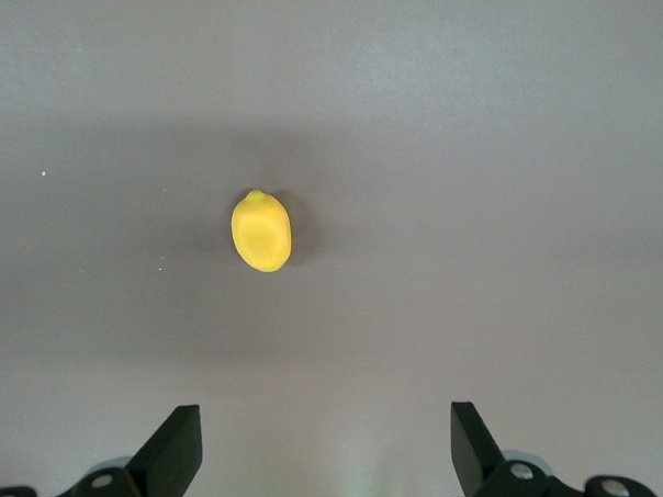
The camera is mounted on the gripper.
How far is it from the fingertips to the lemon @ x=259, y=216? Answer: 30.4 cm
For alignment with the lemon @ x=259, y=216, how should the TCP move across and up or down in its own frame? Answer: left 8.4 cm / up 6.8 cm
